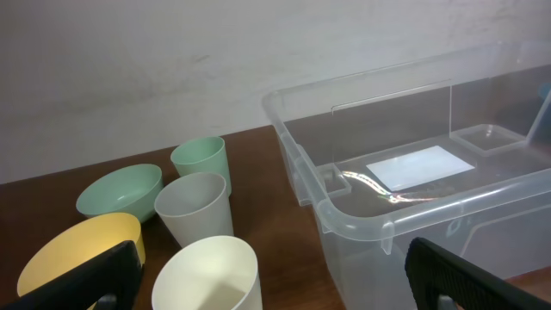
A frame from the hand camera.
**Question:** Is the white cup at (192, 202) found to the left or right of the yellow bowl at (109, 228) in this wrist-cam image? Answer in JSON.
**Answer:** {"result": "right"}

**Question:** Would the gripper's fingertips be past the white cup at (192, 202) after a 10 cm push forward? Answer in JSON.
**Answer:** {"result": false}

